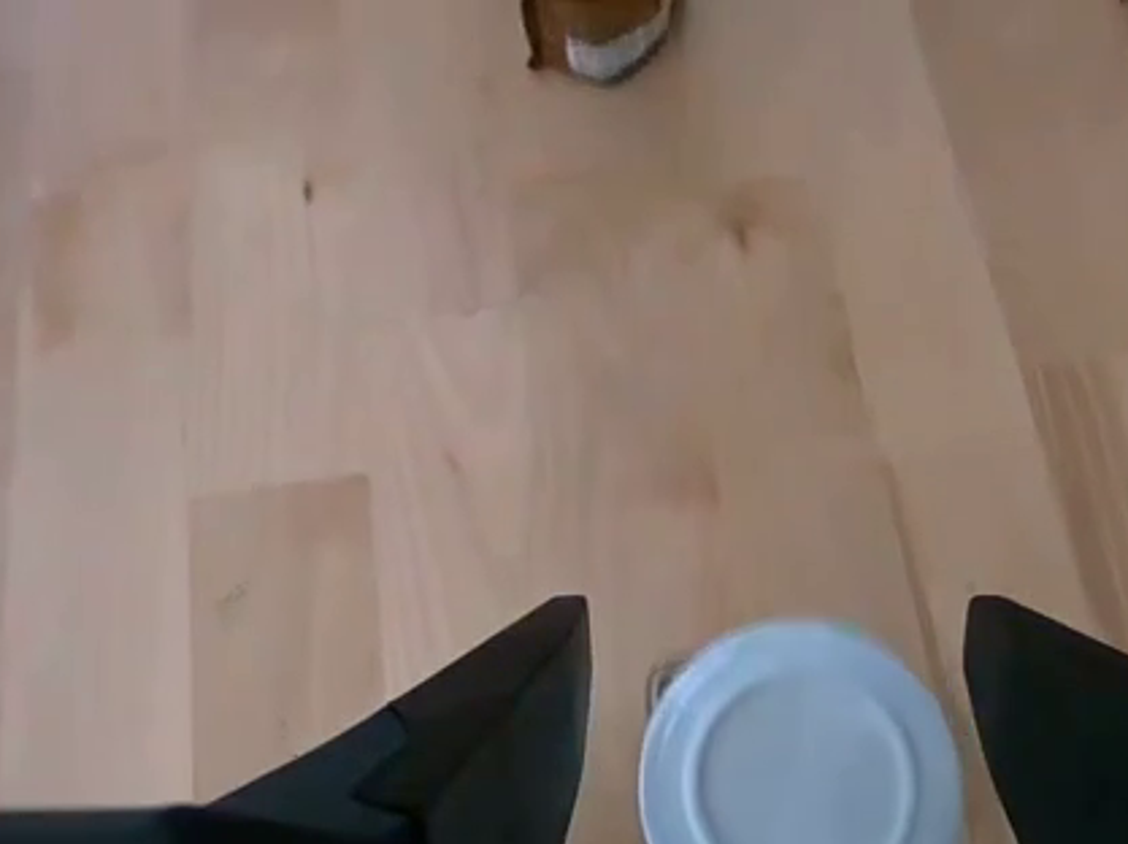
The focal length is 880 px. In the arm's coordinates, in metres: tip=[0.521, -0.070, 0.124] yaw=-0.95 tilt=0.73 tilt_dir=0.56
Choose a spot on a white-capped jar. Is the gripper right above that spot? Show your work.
White-capped jar: pixel (796, 788)
Where the gripper would land: (760, 670)
Error right in the image ≈ 0.005 m
Error up in the image ≈ -0.016 m
Image right, in the arm's axes = (cos(yaw), sin(yaw)) = (cos(-0.95), sin(-0.95)) = (0.582, -0.813)
Image up, in the arm's axes = (-sin(yaw), cos(yaw)) = (0.813, 0.582)
Move = error right * image right + error up * image up = 0.005 * (0.582, -0.813) + (-0.016) * (0.813, 0.582) = (-0.010, -0.013) m
Goal = tip + move = (0.521, -0.070) + (-0.010, -0.013) = (0.511, -0.083) m
Distance to move = sqrt((-0.010)^2 + (-0.013)^2) = 0.016 m
Lined up (within 0.02 m)? 0.016 < 0.02, so yes
